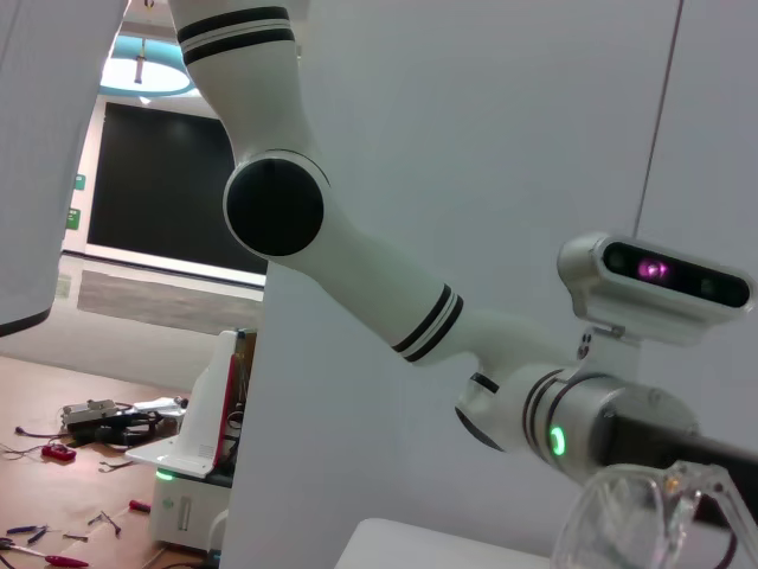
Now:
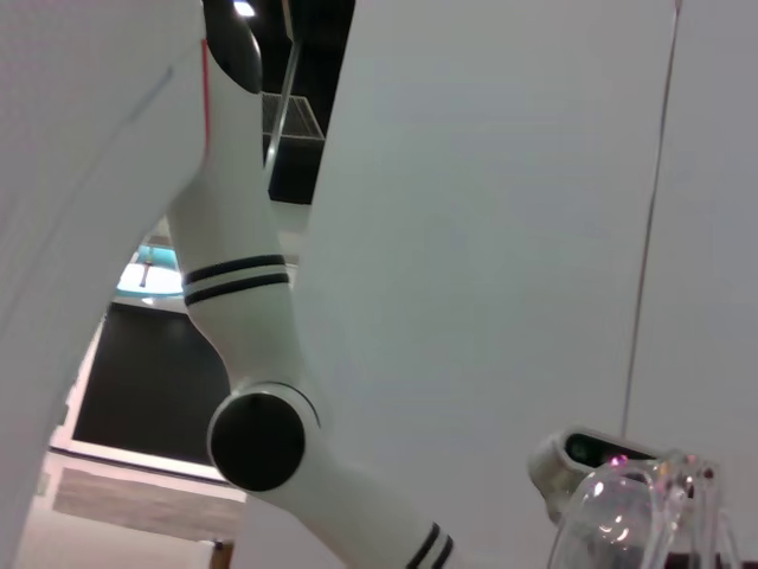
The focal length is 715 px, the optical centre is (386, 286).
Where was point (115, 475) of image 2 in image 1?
[134, 276]
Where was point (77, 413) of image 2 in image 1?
[89, 217]
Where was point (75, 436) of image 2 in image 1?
[90, 240]
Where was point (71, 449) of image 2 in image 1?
[88, 253]
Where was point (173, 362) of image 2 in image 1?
[179, 166]
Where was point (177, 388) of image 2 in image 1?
[185, 192]
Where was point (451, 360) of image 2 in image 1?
[465, 139]
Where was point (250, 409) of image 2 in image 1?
[264, 173]
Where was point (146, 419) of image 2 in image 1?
[158, 222]
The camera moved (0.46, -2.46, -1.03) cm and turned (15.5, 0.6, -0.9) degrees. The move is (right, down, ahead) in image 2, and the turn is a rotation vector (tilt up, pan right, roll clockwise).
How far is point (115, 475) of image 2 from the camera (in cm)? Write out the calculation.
Same point in image 1: (134, 276)
Lens distortion: small
With the camera's turn undone = (134, 276) rotated by (-15.5, -0.6, 0.9) degrees = (116, 470)
Parallax in y = 470 − 475 = -5 px, too small to triangulate
Estimated depth ≈ 508.8 cm
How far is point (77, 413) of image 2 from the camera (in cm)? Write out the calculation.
Same point in image 1: (89, 217)
Lens distortion: small
With the camera's turn undone = (89, 217) rotated by (-15.5, -0.6, 0.9) degrees = (77, 407)
Parallax in y = 407 − 413 = -6 px, too small to triangulate
Estimated depth ≈ 517.7 cm
